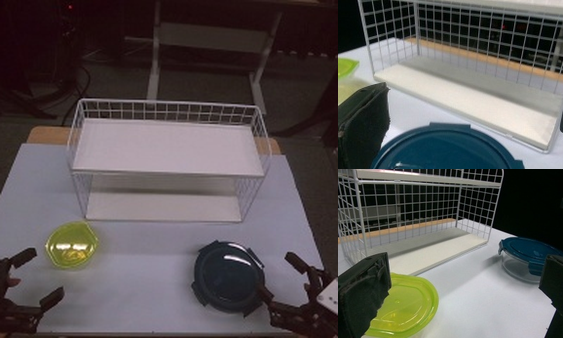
I want to know how far point 389,98 is from the camera. I need it in cm. A rough figure will do.

43 cm.

I want to know how far the blue container at 442,168 is from the camera. I need it in cm. A rough figure will do.

20 cm.

I want to know how far point 532,126 is from the camera. I need it in cm. A rough figure will do.

33 cm.

I want to know how far point 521,93 is from the camera. I need it in cm. A rough figure will do.

42 cm.

